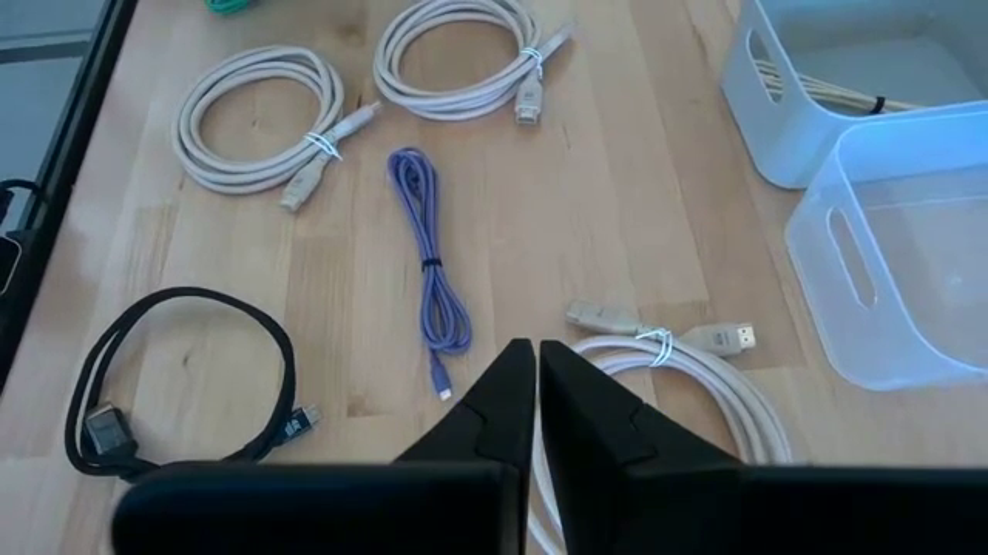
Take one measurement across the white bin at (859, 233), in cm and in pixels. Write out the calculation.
Real size ≈ 15.1 cm
Edges: (886, 122), (886, 389)
Size in the image = 389 - 122 = 267 px
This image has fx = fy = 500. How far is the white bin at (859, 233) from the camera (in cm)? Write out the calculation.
Depth = focal length * real size / size in the image = 500 * 15.1 / 267 = 28.3 cm
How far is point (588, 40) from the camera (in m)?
0.43
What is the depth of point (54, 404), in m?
0.32
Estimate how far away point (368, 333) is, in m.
0.33
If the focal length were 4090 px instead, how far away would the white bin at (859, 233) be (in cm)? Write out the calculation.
Depth = focal length * real size / size in the image = 4090 * 15.1 / 267 = 231.3 cm
